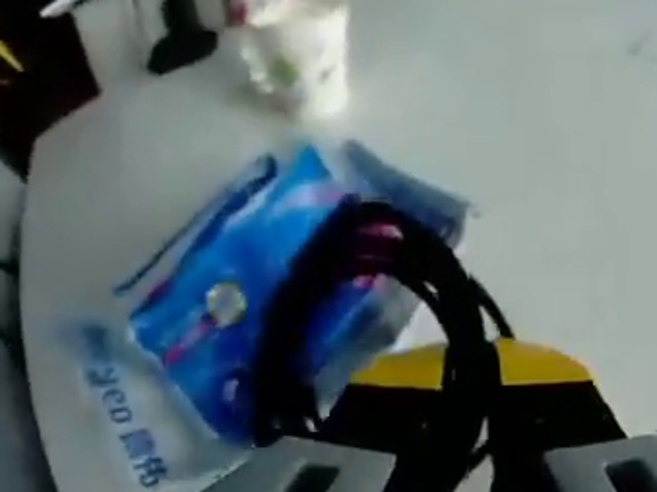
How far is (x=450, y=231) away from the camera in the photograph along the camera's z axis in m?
0.177

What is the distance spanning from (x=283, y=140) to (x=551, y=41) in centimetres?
27.5

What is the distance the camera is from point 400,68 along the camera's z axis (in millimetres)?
332

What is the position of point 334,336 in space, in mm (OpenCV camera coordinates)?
(1, 39, 175)

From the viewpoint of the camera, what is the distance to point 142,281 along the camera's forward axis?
23.2cm

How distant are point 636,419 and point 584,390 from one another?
0.092 m

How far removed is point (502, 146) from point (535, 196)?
0.050m

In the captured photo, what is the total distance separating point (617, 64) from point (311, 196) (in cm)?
30.0

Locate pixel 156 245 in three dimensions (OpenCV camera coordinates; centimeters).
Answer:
(-11.5, 0.5, 25.5)

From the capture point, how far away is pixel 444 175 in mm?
234

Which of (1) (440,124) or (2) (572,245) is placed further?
(1) (440,124)

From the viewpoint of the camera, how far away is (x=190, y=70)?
0.435 m

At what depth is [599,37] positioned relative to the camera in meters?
0.309

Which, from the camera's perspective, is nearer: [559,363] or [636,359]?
[559,363]

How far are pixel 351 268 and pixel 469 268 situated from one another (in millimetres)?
61

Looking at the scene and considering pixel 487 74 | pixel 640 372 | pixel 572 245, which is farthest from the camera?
pixel 487 74

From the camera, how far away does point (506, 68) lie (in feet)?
0.981

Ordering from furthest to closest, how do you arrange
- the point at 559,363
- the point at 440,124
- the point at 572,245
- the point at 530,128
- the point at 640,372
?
the point at 440,124 > the point at 530,128 > the point at 572,245 > the point at 640,372 > the point at 559,363

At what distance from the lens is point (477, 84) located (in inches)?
11.51

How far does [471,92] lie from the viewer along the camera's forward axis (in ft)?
0.937

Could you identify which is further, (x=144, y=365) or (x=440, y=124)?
(x=440, y=124)

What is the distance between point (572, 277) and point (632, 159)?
0.106m

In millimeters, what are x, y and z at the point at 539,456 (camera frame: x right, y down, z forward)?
(31, 38, 57)
